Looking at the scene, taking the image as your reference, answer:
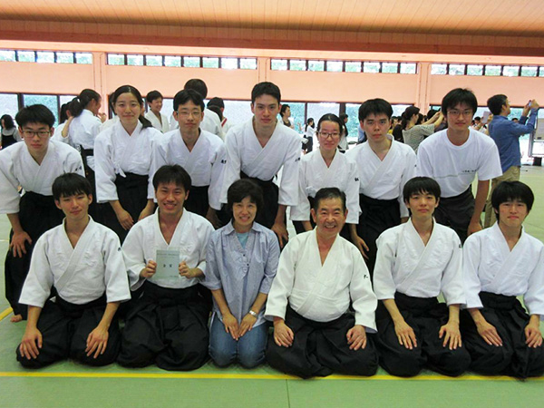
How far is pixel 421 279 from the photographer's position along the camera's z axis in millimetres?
2897

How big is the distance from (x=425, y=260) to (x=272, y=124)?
150 cm

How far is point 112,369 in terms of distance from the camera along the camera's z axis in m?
2.72

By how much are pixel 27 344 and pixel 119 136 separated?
1.75 meters

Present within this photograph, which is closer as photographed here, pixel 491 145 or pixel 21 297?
pixel 21 297

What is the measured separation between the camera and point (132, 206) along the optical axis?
3795 millimetres

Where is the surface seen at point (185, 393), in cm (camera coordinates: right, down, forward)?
(-48, 104, 246)

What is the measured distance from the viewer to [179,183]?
2.97 metres

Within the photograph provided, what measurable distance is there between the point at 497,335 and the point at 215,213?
2235mm

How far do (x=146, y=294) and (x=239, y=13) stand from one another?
34.0 ft

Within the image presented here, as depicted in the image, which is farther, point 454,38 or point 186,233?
point 454,38

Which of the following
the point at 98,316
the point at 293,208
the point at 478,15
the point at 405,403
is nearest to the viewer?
the point at 405,403

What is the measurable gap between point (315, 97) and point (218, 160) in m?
15.7

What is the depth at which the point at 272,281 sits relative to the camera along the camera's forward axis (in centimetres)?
295

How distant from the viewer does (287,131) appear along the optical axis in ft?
11.8

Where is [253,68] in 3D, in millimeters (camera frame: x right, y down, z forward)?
(-756, -5512, 18250)

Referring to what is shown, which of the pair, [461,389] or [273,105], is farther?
[273,105]

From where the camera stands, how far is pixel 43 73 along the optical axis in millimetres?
17719

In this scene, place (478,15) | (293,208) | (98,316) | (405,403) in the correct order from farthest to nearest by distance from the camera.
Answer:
1. (478,15)
2. (293,208)
3. (98,316)
4. (405,403)

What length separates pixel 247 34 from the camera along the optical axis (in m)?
12.5

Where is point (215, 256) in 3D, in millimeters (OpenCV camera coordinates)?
(-376, 345, 2975)

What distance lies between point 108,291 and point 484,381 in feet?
7.74

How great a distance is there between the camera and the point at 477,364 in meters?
2.72
